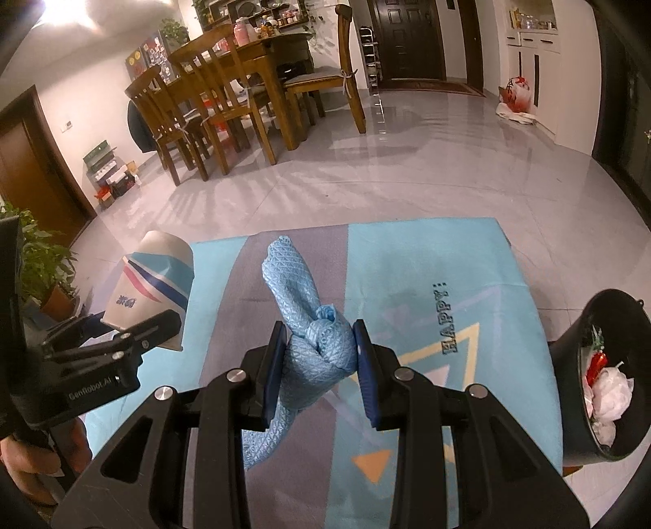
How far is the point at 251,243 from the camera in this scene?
389 mm

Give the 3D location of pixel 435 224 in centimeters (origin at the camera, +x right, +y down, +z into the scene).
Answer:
(16.5, -5.7, 33.4)

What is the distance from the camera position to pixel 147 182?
6.874 ft

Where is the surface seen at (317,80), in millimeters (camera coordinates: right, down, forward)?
(-31, -1131, 1239)

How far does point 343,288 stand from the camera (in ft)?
0.97

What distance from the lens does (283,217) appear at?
3.289 feet

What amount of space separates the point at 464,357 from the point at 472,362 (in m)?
0.01

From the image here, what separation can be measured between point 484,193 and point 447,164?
0.29 metres

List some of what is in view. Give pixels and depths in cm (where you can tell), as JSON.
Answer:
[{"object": "red-and-white bag", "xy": [516, 98]}, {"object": "black trash bin", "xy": [569, 353]}, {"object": "potted plant", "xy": [36, 268]}, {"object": "knotted blue cloth", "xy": [313, 345], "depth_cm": 10.6}, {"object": "cup", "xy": [153, 280], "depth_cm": 15.0}]

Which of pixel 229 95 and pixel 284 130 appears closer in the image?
pixel 229 95

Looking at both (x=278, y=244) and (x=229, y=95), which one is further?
(x=229, y=95)

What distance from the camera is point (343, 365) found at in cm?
9.5

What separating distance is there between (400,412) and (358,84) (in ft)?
10.59

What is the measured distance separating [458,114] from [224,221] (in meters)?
2.02

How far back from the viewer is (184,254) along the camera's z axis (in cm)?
17.3

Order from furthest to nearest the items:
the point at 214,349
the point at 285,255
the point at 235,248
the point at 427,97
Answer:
the point at 427,97 → the point at 235,248 → the point at 214,349 → the point at 285,255

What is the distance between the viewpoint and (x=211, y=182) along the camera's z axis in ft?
4.87

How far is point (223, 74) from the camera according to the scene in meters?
0.98
